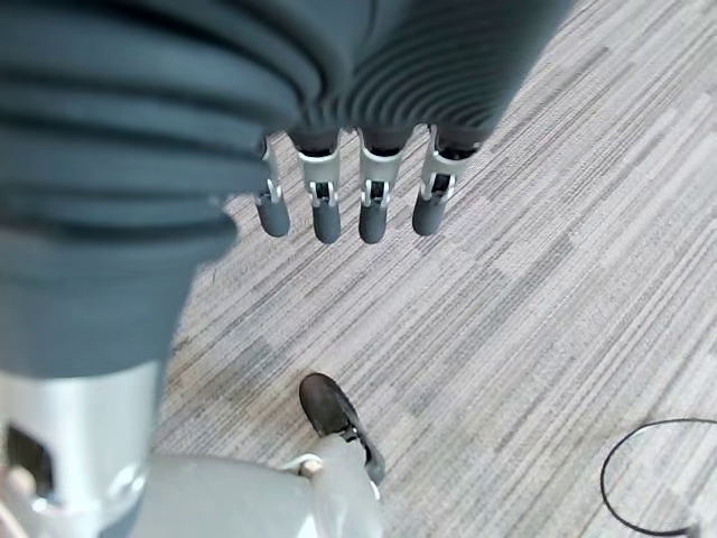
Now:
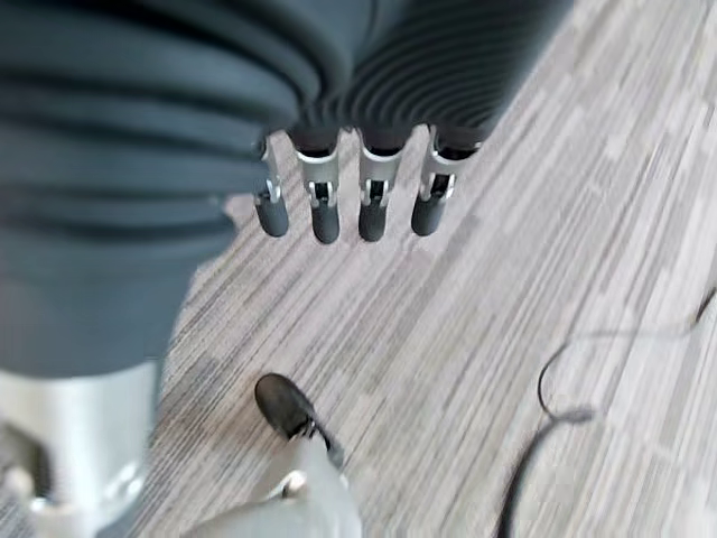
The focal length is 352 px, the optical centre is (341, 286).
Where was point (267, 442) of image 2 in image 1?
[303, 439]
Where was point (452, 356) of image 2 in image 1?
[515, 393]
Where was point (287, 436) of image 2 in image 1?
[324, 435]
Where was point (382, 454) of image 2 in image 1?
[419, 481]
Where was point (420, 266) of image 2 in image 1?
[494, 287]
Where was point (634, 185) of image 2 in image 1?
out of view
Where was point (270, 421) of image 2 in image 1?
[310, 420]
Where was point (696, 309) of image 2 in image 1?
out of view
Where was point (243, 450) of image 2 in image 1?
[280, 441]
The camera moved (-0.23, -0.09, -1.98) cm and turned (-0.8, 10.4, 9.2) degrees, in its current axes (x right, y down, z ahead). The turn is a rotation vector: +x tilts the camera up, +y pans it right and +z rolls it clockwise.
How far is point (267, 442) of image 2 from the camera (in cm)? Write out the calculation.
Match in image 1: (303, 439)
Lens distortion: small
With the camera's turn undone = (303, 439) rotated by (0.8, -10.4, -9.2) degrees = (263, 447)
Disparity in y = 447 − 442 = 5 px, too small to triangulate
Estimated depth ≈ 56.8 cm
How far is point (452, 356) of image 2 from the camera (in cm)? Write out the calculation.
Match in image 1: (515, 393)
Lens distortion: small
With the camera's turn undone = (515, 393) rotated by (0.8, -10.4, -9.2) degrees = (454, 358)
Disparity in x = 454 − 452 = 2 px, too small to triangulate
Estimated depth ≈ 65.5 cm
